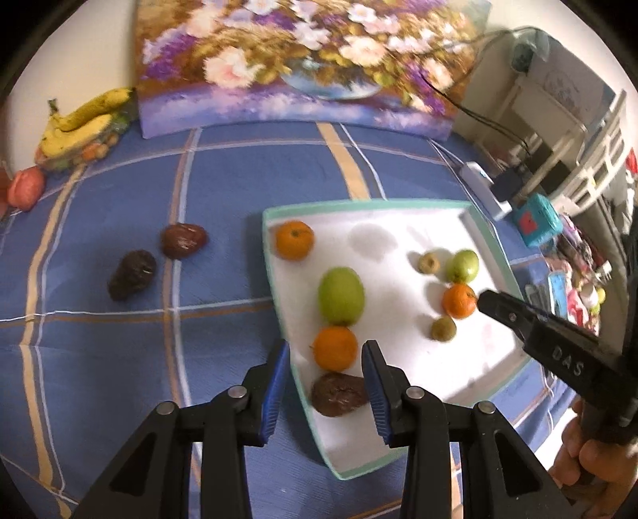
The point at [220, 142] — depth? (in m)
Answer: 0.28 metres.
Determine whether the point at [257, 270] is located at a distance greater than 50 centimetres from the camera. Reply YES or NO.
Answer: NO.
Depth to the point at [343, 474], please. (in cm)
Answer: 14 centimetres.
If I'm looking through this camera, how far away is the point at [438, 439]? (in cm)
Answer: 5 centimetres.
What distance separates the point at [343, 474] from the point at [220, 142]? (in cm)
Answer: 39 centimetres.
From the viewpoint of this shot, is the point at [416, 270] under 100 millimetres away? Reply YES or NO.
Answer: NO.
